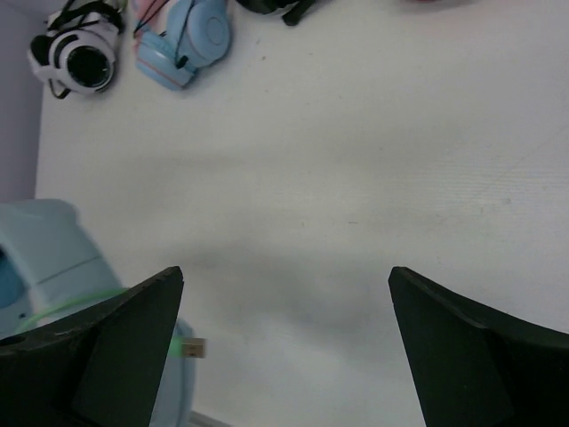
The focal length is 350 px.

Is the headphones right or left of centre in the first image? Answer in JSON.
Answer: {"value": "left"}
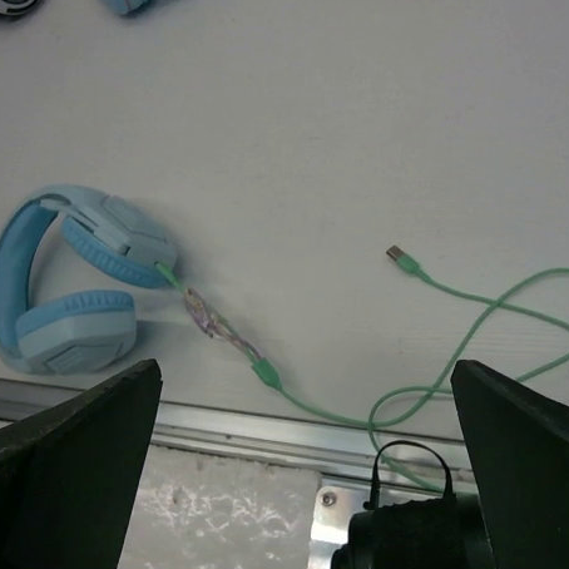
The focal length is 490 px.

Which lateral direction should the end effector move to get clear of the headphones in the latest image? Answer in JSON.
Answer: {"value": "right"}
